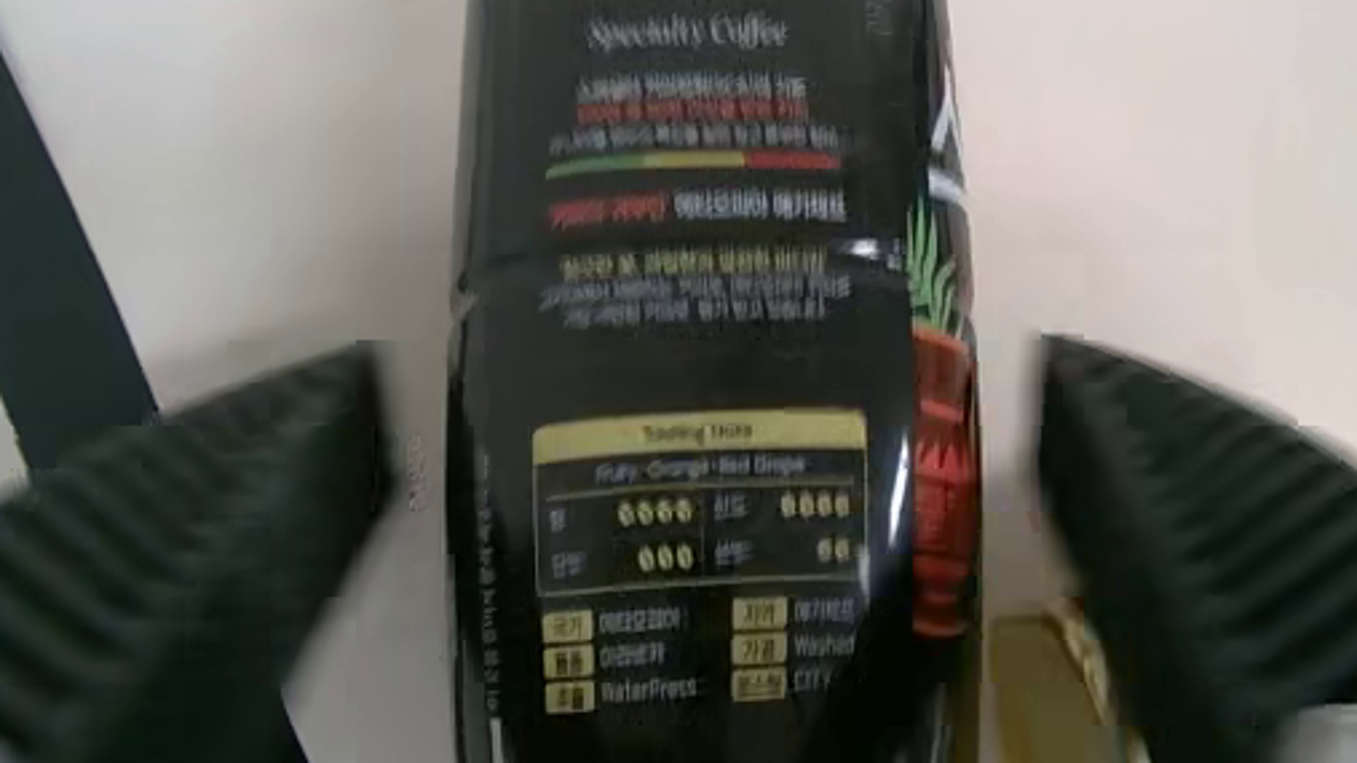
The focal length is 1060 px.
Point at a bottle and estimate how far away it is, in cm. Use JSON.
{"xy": [715, 435], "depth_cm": 9.0}
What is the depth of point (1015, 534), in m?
0.187
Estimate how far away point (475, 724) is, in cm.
9.2
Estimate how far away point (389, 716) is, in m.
0.165
